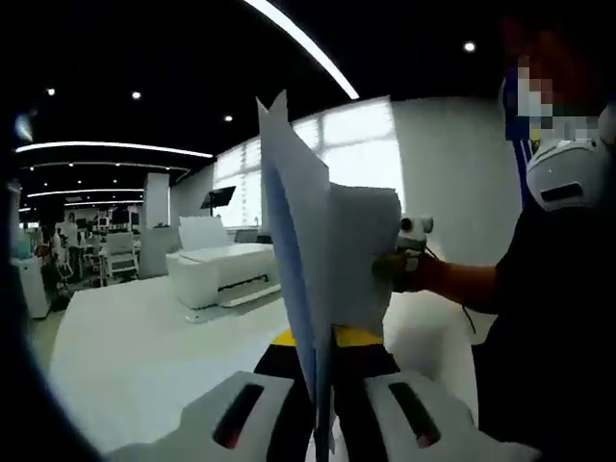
Query: For this image, determine the depth of the surface at 383,147.
Result: Approximately 2.49 m.
Query: How much distance separates the camera from the surface at 213,156?
Result: The surface at 213,156 sits about 4.02 m away.
Query: What depth does the camera see the surface at 427,332 at?
Result: Estimated at 0.34 m.
Query: Are the camera and the surface at 235,193 separated by more than 8 m?
Result: no
Query: Compare the depth of the surface at 259,149 and the surface at 201,289; which is closer to the camera?
Result: Going with the surface at 201,289.
